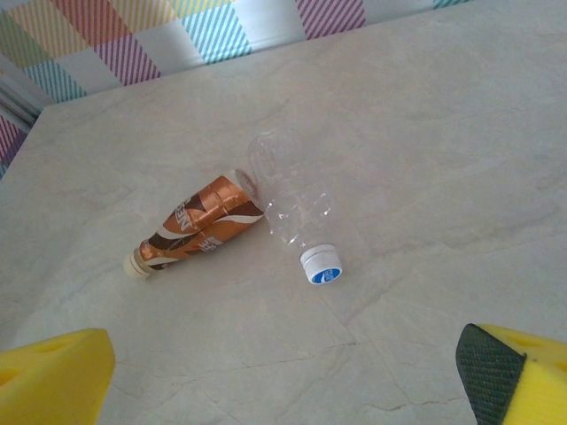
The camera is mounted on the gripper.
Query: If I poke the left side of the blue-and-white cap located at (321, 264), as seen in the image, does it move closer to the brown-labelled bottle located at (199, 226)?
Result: no
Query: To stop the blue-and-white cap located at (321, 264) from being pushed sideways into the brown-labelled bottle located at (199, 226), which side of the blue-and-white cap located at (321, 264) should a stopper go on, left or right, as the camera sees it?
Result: left
